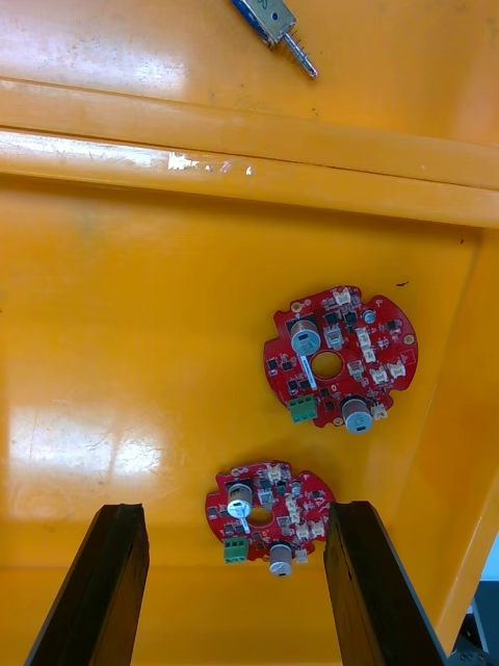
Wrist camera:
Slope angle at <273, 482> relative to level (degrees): 10
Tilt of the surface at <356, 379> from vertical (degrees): 65
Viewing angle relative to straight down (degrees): 22
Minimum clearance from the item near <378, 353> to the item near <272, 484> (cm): 3.4
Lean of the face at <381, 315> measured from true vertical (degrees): 89
